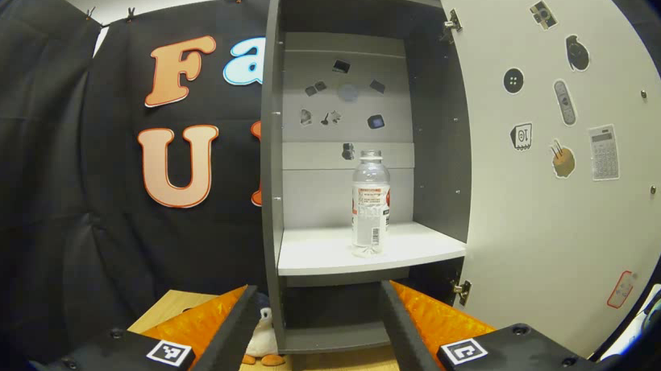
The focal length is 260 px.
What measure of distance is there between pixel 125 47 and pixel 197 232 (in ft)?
3.19

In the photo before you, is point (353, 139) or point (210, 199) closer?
point (353, 139)

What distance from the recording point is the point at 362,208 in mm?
422

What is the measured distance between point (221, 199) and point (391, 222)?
53.6cm

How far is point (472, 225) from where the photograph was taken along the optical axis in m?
0.42

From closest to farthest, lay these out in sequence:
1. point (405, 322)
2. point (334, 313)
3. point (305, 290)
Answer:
point (405, 322), point (334, 313), point (305, 290)

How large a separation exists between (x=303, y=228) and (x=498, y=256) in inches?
18.50

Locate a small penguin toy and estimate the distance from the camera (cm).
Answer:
(263, 344), 46.5 cm

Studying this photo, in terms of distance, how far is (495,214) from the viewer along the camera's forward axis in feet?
1.16

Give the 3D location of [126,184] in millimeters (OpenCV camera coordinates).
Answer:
(-776, 9, 756)

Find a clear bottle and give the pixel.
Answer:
[369, 202]

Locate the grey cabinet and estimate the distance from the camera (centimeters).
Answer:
(272, 200), 35.4 centimeters

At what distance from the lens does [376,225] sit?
41.8 cm

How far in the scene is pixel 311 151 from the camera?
2.135 feet

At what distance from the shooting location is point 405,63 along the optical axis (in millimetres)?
674

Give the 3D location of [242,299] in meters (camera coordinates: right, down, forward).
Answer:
(-0.049, 0.075, 0.127)

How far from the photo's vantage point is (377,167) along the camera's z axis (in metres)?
0.42

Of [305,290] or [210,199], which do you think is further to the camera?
[210,199]

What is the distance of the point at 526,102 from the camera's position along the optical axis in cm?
26.4

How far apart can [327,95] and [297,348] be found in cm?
68.9
